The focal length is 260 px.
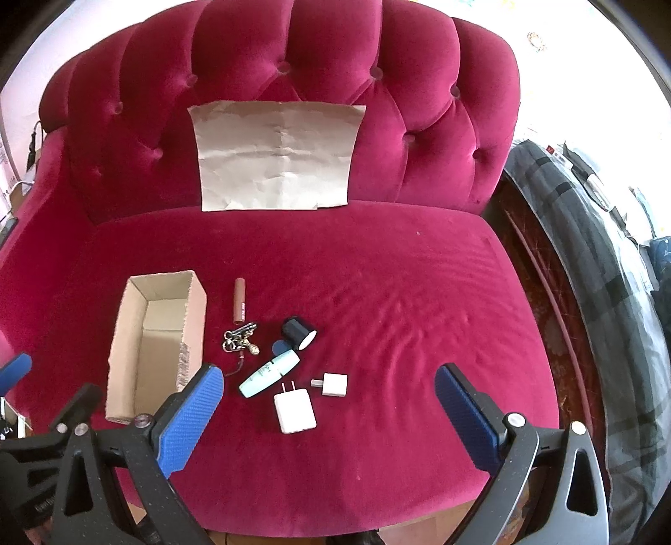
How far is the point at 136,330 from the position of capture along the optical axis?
30.1 cm

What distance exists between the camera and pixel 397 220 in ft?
1.65

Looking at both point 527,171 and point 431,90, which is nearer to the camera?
point 431,90

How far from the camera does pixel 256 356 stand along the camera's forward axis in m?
0.34

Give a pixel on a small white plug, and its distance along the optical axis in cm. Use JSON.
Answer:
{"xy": [334, 385], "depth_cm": 30.5}

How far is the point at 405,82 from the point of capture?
36.1cm

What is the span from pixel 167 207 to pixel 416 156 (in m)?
0.56

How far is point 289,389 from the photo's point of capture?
0.32 metres

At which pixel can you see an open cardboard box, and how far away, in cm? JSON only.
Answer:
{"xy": [155, 344], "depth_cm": 31.7}

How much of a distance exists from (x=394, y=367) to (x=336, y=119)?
413mm

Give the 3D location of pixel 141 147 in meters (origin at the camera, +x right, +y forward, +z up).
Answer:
(-0.402, 0.370, 0.304)

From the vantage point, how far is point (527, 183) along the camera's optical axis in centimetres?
55.4

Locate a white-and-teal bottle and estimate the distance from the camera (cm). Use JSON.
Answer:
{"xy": [269, 373], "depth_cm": 30.7}

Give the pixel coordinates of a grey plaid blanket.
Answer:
(608,273)

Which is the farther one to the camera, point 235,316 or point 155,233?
point 155,233

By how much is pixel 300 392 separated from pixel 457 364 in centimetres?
24.3

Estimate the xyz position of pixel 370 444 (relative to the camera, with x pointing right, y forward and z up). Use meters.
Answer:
(0.051, 0.290, -0.199)

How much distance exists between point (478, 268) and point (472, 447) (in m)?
0.47

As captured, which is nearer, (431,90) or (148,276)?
(148,276)

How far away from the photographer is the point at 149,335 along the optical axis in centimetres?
32.2

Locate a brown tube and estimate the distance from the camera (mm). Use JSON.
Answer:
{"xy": [240, 305], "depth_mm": 359}

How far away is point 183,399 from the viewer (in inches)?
3.06

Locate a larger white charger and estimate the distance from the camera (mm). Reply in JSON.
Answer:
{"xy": [295, 412], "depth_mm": 285}
